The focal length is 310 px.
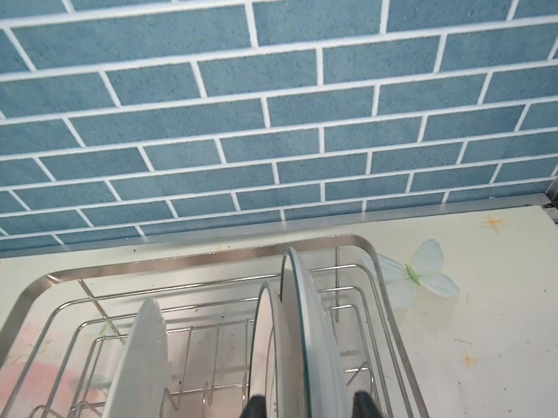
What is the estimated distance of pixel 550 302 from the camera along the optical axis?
1.038 ft

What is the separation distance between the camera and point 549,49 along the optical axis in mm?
317

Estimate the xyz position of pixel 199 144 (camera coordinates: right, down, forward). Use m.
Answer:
(-0.094, -0.071, 0.391)

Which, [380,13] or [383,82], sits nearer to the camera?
[380,13]

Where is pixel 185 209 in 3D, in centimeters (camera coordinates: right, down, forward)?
(-13.3, 0.4, 46.4)

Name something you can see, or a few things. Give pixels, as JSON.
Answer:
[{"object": "dish rack", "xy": [191, 262]}]

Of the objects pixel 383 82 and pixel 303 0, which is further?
pixel 383 82

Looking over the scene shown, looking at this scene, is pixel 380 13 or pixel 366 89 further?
pixel 366 89

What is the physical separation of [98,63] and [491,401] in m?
0.486

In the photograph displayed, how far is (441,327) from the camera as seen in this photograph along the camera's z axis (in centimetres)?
31.6

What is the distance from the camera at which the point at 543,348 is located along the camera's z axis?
0.937 feet

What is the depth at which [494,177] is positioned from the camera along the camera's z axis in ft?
1.409

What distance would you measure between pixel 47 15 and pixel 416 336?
45.4cm

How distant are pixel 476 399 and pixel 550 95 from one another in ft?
1.105

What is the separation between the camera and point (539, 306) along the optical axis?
1.033 feet

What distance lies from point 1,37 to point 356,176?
1.282ft

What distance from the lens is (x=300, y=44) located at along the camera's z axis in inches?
12.45

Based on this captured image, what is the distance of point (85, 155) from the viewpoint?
15.80 inches
